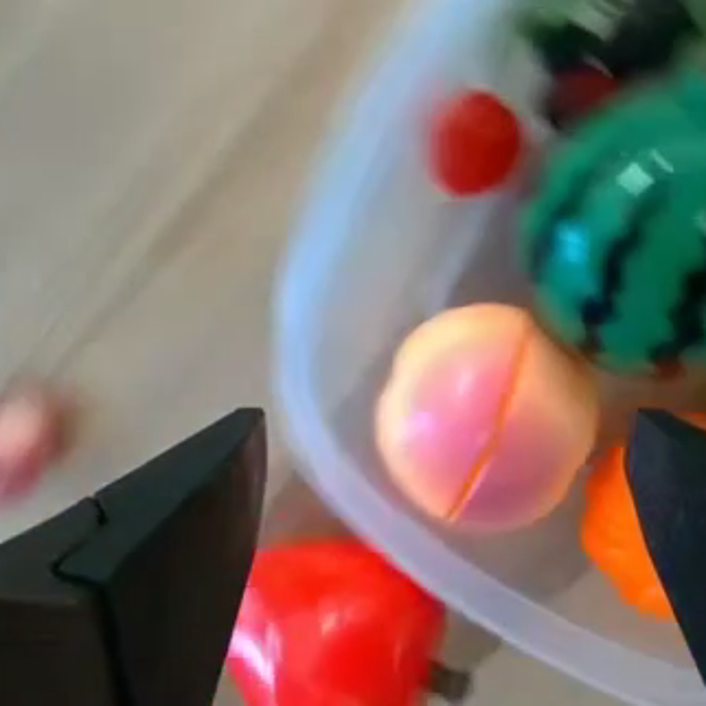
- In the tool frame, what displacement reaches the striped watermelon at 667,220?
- In the end effector's own frame, reaching the striped watermelon at 667,220 takes a move of 4.0 centimeters to the right, 2.8 centimeters up and 3.5 centimeters forward.
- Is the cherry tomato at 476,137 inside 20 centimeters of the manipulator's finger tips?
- yes
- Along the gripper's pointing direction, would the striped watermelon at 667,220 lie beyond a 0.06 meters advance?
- no
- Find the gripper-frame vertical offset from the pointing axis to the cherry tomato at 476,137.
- For the arm to point straight at the cherry tomato at 476,137, its up/down shift in the gripper's frame is 3.9 centimeters up.
